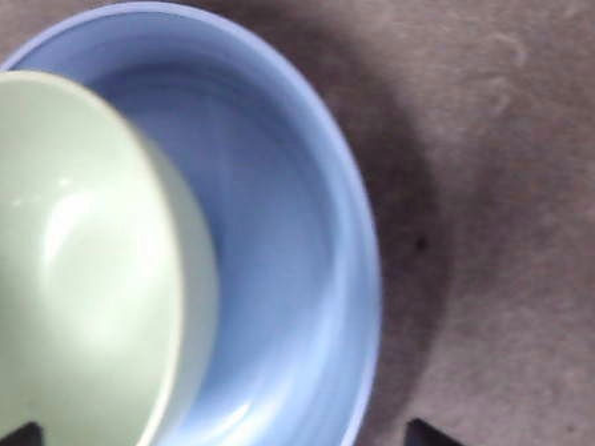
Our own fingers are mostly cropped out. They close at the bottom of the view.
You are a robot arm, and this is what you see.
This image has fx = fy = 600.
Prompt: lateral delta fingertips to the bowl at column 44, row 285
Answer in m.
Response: left 0.074m

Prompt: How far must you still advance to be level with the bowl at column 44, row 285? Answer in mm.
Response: 128mm

